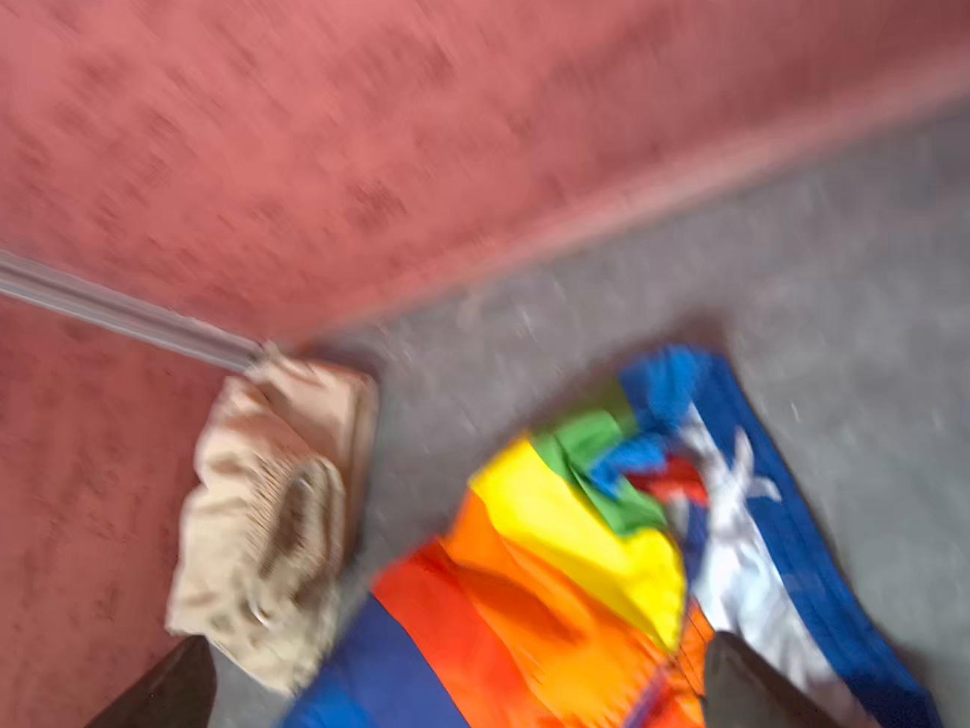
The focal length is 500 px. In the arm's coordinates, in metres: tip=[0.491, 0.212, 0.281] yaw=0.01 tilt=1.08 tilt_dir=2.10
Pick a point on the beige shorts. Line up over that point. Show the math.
Beige shorts: pixel (271, 536)
Going straight down, the gripper lands at: (770, 628)
Offset right in the picture ≈ -0.394 m
Offset up in the picture ≈ 0.073 m
Picture right, in the arm's axes = (cos(yaw), sin(yaw)) = (cos(0.01), sin(0.01)) = (1.000, 0.010)
Picture up, in the arm's axes = (-sin(yaw), cos(yaw)) = (-0.010, 1.000)
Move = offset right × picture right + offset up × picture up = -0.394 × (1.000, 0.010) + 0.073 × (-0.010, 1.000) = (-0.395, 0.069) m
Target = tip + move = (0.491, 0.212) + (-0.395, 0.069) = (0.096, 0.281) m
Distance to move = √((-0.395)² + 0.069²) = 0.401 m
Lined up before the move (within 0.02 m)? 0.401 ≥ 0.02, so no
